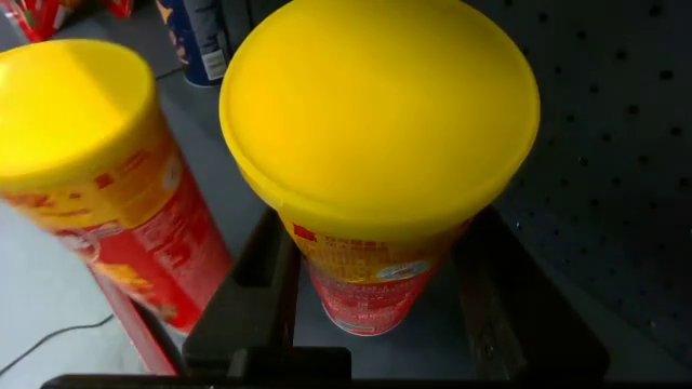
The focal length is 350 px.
- Let me know the depth of the spot at <524, 231>. Answer in m. Number only.
= 0.353
- The spot at <92, 186> vs the spot at <294, 161>: is the first one farther from the camera?
= Yes
- Given the spot at <48, 147> and the spot at <519, 25>, return the one farther from the camera.
= spot at <519, 25>
- The spot at <321, 142> — depth, in m? Number only.
= 0.071
- Next, the distance between the spot at <524, 231> and the spot at <48, 147>. Answer in m. Number only.
= 0.362
